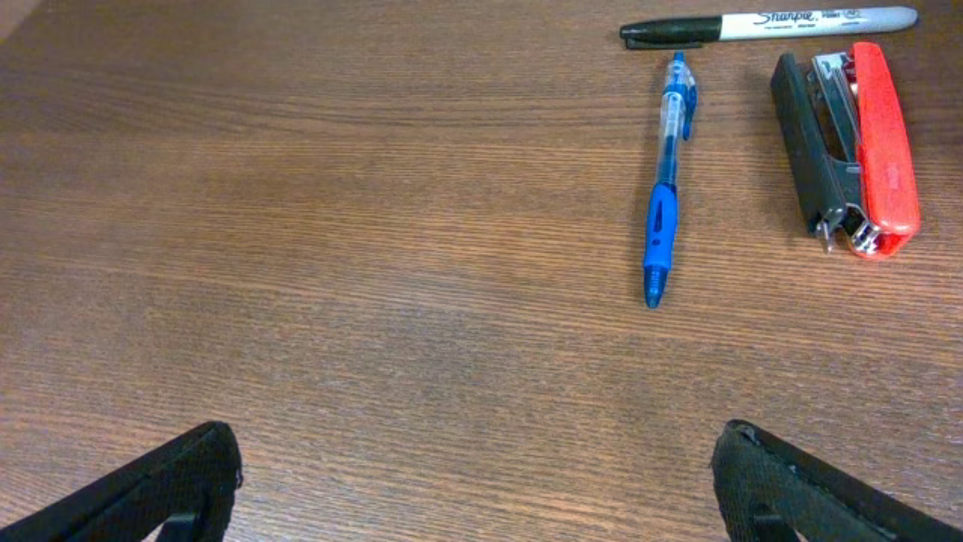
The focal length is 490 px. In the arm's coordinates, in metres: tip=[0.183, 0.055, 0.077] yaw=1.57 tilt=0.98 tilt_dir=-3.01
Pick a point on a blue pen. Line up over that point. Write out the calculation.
Blue pen: pixel (680, 97)
Where the gripper would land: (529, 491)
Gap right in the picture ≈ 0.081 m
Gap up in the picture ≈ 0.172 m
Picture right, in the arm's axes = (cos(yaw), sin(yaw)) = (cos(1.57), sin(1.57)) = (0.001, 1.000)
Picture up, in the arm's axes = (-sin(yaw), cos(yaw)) = (-1.000, 0.001)
Move = gap right * picture right + gap up * picture up = 0.081 * (0.001, 1.000) + 0.172 * (-1.000, 0.001) = (-0.172, 0.081) m
Goal = tip + move = (0.183, 0.055) + (-0.172, 0.081) = (0.011, 0.136) m
Length of the move = sqrt((-0.172)^2 + 0.081^2) = 0.190 m
Already lined up (within 0.02 m)? 0.190 >= 0.02, so no
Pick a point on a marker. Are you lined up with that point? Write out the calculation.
Marker: pixel (686, 32)
Where the gripper would land: (529, 491)
Gap right in the picture ≈ 0.093 m
Gap up in the picture ≈ 0.219 m
Picture right, in the arm's axes = (cos(yaw), sin(yaw)) = (cos(1.57), sin(1.57)) = (0.001, 1.000)
Picture up, in the arm's axes = (-sin(yaw), cos(yaw)) = (-1.000, 0.001)
Move = gap right * picture right + gap up * picture up = 0.093 * (0.001, 1.000) + 0.219 * (-1.000, 0.001) = (-0.219, 0.093) m
Goal = tip + move = (0.183, 0.055) + (-0.219, 0.093) = (-0.036, 0.148) m
Length of the move = sqrt((-0.219)^2 + 0.093^2) = 0.238 m
Lined up (within 0.02 m)? 0.238 >= 0.02, so no
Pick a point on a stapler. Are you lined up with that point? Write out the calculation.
Stapler: pixel (834, 92)
Where the gripper would land: (529, 491)
Gap right in the picture ≈ 0.140 m
Gap up in the picture ≈ 0.154 m
Picture right, in the arm's axes = (cos(yaw), sin(yaw)) = (cos(1.57), sin(1.57)) = (0.001, 1.000)
Picture up, in the arm's axes = (-sin(yaw), cos(yaw)) = (-1.000, 0.001)
Move = gap right * picture right + gap up * picture up = 0.140 * (0.001, 1.000) + 0.154 * (-1.000, 0.001) = (-0.154, 0.140) m
Goal = tip + move = (0.183, 0.055) + (-0.154, 0.140) = (0.029, 0.195) m
Length of the move = sqrt((-0.154)^2 + 0.140^2) = 0.208 m
Lined up (within 0.02 m)? 0.208 >= 0.02, so no
